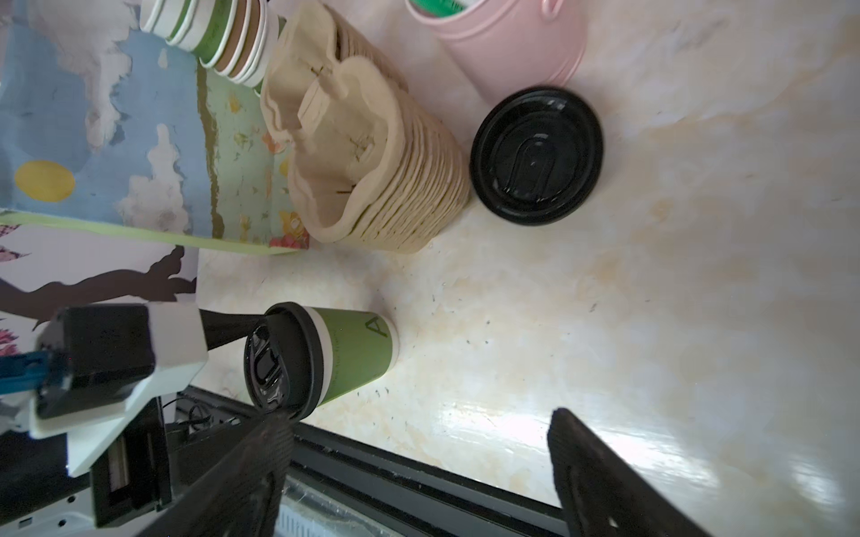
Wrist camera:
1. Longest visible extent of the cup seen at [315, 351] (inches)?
4.9
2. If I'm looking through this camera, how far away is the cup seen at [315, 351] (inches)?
8.9
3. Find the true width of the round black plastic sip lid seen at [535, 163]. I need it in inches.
3.5
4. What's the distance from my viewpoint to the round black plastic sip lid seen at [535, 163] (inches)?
9.0
